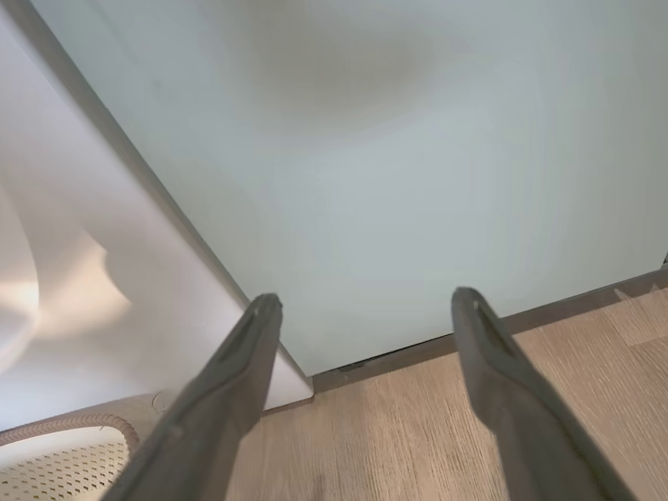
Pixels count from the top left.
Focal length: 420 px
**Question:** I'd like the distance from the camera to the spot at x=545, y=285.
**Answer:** 0.420 metres

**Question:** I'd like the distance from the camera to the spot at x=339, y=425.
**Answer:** 0.507 metres

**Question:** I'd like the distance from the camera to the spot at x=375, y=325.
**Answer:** 0.421 metres

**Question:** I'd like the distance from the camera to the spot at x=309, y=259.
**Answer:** 0.342 metres

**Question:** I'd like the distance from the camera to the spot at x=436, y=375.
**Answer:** 0.513 metres

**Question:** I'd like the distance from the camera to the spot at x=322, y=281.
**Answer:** 0.363 metres

